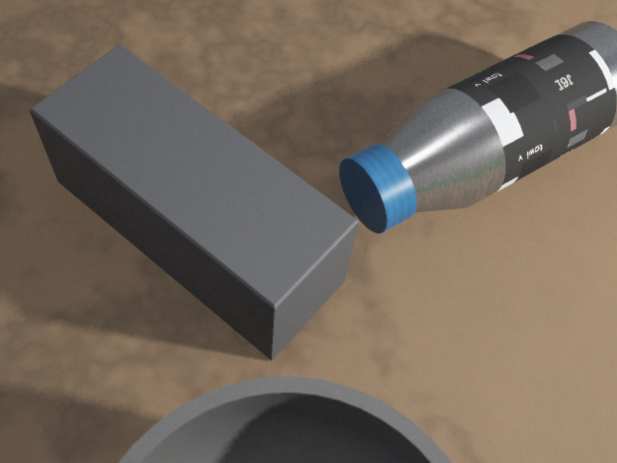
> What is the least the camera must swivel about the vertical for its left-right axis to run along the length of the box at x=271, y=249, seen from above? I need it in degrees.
40°
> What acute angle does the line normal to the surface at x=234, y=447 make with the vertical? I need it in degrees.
61°
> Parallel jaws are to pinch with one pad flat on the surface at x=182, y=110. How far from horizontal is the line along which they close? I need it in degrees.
90°
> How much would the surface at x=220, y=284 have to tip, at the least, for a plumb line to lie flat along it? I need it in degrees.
0°
